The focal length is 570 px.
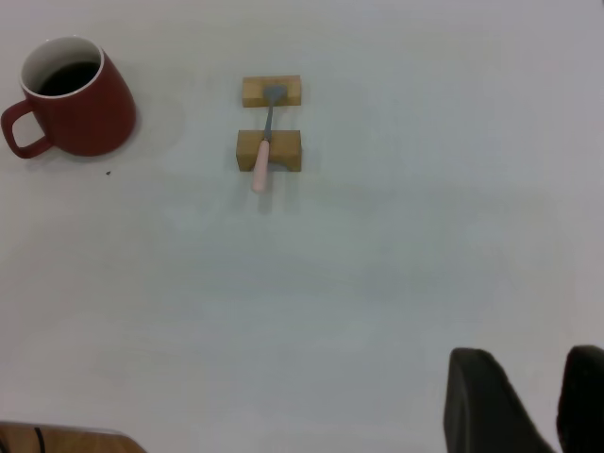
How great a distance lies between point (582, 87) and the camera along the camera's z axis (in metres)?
0.606

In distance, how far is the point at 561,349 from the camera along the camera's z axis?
473 millimetres

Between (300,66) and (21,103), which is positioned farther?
(300,66)

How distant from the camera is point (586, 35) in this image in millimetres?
642

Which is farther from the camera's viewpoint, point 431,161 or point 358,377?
point 431,161

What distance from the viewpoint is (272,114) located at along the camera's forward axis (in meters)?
0.586

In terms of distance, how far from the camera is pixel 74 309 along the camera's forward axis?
1.618ft

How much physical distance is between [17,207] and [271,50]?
0.307 metres

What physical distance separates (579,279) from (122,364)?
1.293 feet

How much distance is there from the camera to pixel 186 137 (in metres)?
0.579

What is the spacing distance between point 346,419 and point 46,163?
1.222 ft

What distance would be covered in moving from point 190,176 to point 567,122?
381 millimetres

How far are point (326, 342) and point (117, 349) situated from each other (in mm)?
172

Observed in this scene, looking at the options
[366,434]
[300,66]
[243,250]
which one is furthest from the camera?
[300,66]

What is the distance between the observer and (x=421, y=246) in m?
0.518

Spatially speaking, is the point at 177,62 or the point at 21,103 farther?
the point at 177,62

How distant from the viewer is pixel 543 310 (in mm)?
489

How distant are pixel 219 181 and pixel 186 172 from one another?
35mm

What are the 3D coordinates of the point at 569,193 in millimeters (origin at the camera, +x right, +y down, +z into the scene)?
(256, -35, 544)

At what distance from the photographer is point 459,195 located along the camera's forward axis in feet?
1.784

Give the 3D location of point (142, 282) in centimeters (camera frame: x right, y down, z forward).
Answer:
(-13.5, 4.5, 50.4)

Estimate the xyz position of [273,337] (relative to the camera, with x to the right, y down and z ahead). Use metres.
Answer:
(-0.020, 0.089, 0.480)

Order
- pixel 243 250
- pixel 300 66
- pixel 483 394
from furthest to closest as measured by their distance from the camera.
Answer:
1. pixel 300 66
2. pixel 243 250
3. pixel 483 394
